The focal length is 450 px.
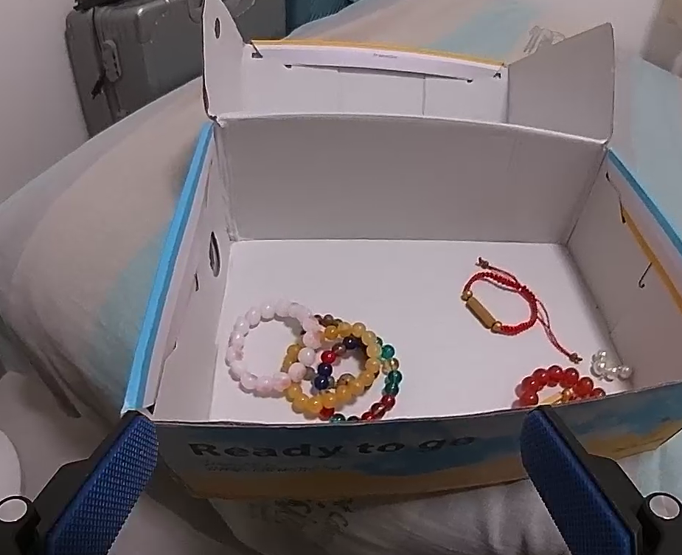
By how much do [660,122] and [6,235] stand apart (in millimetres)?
1133

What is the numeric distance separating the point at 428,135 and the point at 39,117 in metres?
0.832

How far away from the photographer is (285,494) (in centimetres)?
23.2

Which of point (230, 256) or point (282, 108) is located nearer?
point (230, 256)

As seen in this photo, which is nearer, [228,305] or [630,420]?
[630,420]

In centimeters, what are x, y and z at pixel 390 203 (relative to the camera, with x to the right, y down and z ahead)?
(4.1, -6.2, 37.4)

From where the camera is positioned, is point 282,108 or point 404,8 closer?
point 282,108

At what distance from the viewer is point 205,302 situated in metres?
0.289

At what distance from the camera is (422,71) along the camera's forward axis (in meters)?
0.525

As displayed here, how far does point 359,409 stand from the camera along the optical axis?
28.8 centimetres

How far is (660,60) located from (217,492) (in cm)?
147.2

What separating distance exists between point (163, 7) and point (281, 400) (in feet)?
2.307

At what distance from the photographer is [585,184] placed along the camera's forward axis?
36.5 centimetres

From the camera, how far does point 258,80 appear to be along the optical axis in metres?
0.510

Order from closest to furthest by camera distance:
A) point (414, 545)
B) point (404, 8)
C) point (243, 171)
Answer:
point (414, 545) → point (243, 171) → point (404, 8)

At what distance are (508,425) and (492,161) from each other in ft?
0.794

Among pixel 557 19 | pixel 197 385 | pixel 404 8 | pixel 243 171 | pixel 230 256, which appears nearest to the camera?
pixel 197 385

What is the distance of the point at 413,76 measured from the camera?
526mm

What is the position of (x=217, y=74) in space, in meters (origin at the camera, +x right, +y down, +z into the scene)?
(-0.102, -0.169, 0.342)

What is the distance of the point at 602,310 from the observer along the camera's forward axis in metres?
0.357

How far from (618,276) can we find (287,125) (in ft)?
0.964

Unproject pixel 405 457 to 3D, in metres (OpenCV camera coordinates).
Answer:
(0.029, 0.081, 0.193)

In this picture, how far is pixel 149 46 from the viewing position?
65.2 centimetres
